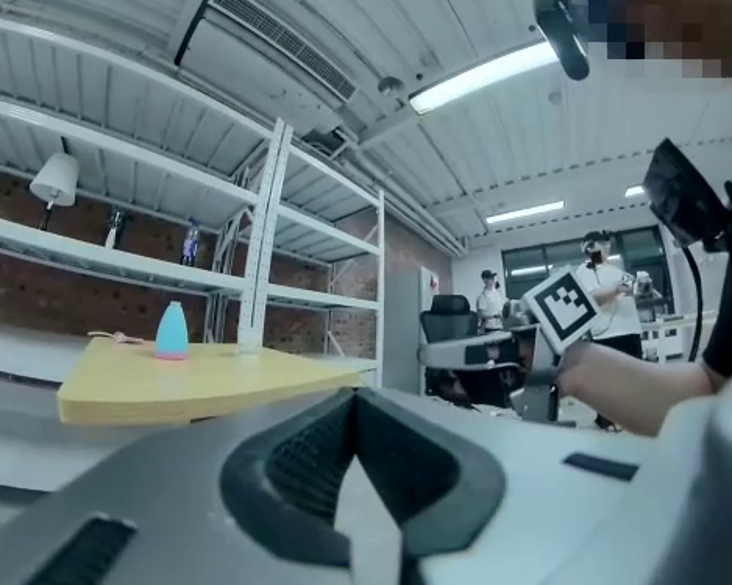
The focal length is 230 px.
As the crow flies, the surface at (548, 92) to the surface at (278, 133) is 97.0 inches.
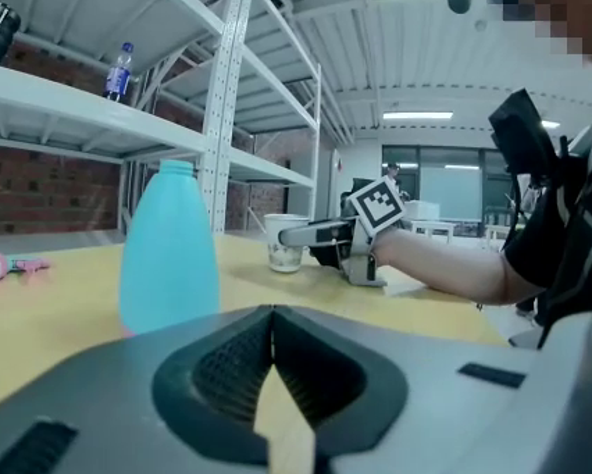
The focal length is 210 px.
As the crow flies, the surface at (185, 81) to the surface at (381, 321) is 46.7 inches.
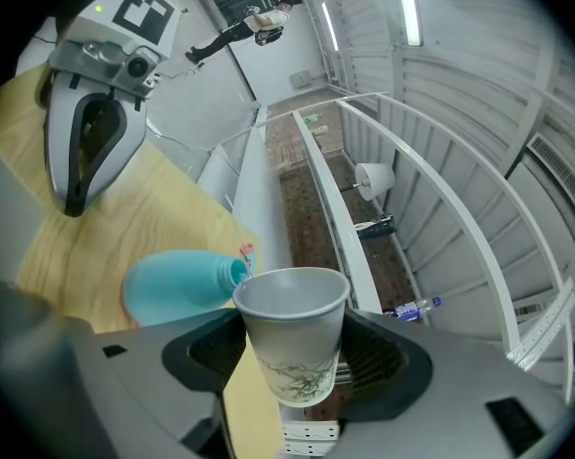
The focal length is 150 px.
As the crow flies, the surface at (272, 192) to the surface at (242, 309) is 47.1 inches.
